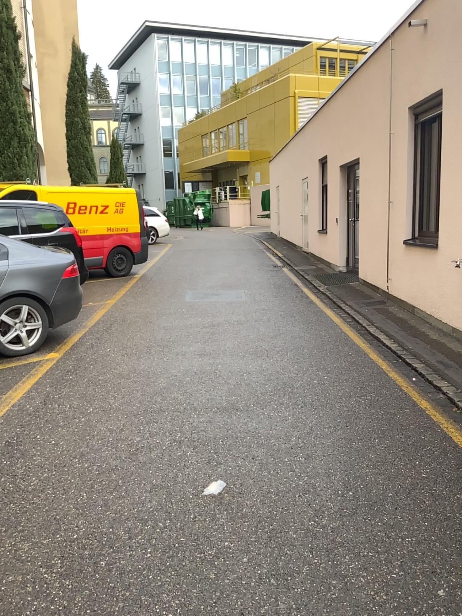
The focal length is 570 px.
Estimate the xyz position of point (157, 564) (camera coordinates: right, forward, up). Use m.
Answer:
(-0.32, 2.48, -1.12)

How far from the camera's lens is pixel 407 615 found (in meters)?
2.18

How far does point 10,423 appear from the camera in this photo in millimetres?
4049

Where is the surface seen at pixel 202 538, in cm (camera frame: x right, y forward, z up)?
(-13, 267, -108)

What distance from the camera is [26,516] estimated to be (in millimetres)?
2863

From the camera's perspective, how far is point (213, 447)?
11.9 feet

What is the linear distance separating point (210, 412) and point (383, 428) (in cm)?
124

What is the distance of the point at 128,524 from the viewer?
2.78 metres

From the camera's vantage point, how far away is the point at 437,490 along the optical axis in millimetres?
3109

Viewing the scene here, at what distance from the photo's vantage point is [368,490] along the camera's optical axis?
3.11 metres

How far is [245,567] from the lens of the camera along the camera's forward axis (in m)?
2.46

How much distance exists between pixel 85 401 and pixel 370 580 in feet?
8.81

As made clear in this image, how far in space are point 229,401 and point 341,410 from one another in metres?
0.85

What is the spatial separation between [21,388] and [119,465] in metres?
1.69

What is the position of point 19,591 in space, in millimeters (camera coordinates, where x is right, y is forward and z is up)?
(-869, 2318, -1161)

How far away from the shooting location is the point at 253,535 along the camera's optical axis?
8.83 feet

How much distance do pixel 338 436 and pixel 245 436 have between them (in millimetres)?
626
